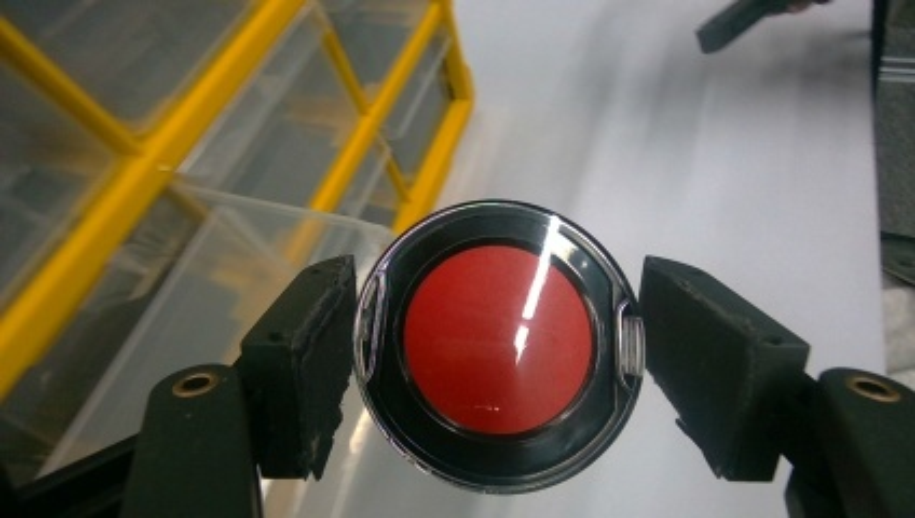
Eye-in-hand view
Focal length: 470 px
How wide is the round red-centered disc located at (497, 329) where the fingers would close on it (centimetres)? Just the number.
3.3
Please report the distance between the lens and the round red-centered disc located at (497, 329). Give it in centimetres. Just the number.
8.2
